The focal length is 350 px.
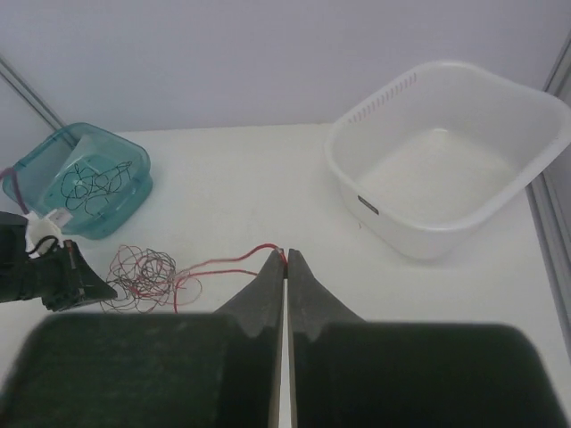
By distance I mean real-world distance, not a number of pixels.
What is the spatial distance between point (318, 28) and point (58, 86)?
0.689 metres

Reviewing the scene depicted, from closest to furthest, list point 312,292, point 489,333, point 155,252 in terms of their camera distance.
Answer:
1. point 489,333
2. point 312,292
3. point 155,252

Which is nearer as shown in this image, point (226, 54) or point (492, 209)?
point (492, 209)

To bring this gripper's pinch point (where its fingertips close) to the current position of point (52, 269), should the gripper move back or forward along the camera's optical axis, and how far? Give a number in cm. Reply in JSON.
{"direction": "forward", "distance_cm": 35.3}

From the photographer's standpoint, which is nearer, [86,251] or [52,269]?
[52,269]

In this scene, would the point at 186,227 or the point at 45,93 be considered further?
the point at 45,93

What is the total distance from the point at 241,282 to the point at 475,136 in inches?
21.28

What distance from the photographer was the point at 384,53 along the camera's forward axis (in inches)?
26.27

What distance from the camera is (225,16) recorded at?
0.657 metres

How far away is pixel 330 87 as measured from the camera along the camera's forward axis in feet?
2.460

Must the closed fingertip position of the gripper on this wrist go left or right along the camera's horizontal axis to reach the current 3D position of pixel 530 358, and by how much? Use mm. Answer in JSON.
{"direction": "right", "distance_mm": 23}

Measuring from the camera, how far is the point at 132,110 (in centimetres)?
90.3

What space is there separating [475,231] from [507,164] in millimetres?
153

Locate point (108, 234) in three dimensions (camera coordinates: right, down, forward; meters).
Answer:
(-0.400, 0.046, 0.754)

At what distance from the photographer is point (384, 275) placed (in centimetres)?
60.2

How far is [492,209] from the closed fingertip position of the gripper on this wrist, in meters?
0.403

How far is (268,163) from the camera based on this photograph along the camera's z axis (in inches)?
31.63

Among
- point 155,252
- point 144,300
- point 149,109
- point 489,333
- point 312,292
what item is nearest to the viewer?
point 489,333

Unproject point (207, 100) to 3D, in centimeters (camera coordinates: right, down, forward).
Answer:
(-20.1, -27.4, 83.4)

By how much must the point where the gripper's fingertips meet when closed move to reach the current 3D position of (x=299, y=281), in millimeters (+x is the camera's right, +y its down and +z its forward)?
(4, 2, -46)

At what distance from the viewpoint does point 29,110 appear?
0.925m

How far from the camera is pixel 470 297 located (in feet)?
1.826

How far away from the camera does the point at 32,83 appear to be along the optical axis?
0.882 m

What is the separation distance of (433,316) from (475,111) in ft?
1.295

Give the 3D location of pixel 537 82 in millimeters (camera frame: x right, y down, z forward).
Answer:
(471, -251, 664)

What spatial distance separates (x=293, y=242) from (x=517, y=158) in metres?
0.436

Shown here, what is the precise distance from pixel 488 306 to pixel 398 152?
1.125 ft
